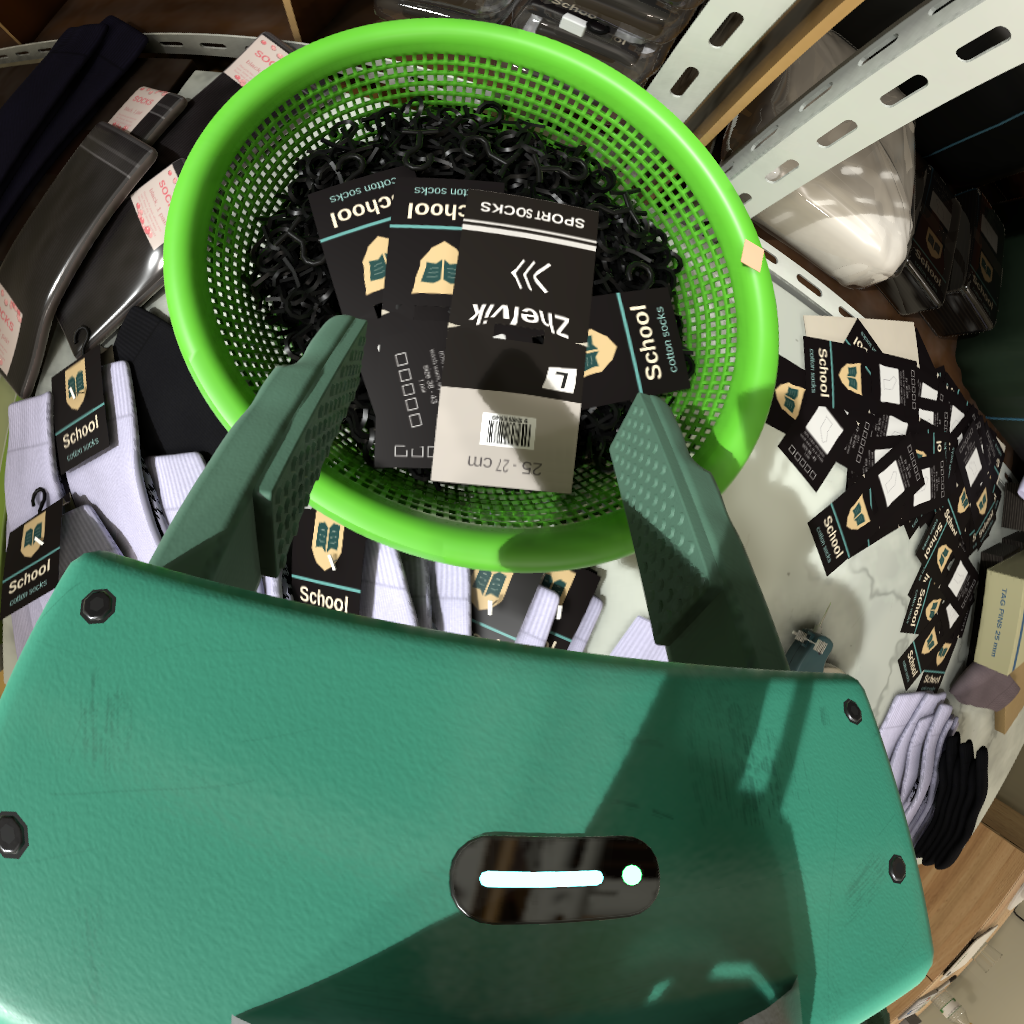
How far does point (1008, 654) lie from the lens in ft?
1.03

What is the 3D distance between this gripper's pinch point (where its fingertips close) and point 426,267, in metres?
0.10

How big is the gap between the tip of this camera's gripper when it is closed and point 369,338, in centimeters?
9.9

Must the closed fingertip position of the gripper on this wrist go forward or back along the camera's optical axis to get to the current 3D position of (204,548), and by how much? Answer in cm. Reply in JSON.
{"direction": "back", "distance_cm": 8.1}

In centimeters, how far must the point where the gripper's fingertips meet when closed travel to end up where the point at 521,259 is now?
10.6

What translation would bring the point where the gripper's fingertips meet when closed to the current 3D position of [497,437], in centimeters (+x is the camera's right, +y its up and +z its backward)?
(-0.2, -0.5, -8.2)

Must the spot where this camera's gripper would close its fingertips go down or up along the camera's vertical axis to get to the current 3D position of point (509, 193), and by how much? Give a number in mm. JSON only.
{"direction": "up", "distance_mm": 116}

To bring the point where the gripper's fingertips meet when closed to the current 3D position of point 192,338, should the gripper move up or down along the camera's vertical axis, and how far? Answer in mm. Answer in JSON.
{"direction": "up", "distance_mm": 30}

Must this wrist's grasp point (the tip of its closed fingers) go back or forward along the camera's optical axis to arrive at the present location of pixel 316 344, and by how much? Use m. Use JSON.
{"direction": "back", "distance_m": 0.035}

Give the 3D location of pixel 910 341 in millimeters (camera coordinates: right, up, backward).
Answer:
(346, 148, -326)

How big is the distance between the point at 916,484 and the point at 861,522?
79 mm

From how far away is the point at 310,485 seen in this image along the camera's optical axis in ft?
0.33

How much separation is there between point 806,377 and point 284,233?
0.34 metres

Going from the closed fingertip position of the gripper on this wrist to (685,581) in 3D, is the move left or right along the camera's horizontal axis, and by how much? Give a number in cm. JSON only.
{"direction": "right", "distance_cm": 3.9}

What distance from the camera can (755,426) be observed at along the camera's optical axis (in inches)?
7.99

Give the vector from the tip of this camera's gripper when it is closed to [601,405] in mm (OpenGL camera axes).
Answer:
(46, 11, -88)

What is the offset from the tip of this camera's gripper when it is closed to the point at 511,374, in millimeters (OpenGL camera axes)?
(4, 23, -79)

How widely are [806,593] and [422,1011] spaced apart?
15.58 inches

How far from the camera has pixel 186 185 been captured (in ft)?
0.50

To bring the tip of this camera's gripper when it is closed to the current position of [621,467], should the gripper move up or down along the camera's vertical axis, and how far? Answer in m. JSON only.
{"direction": "down", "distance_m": 0.026}
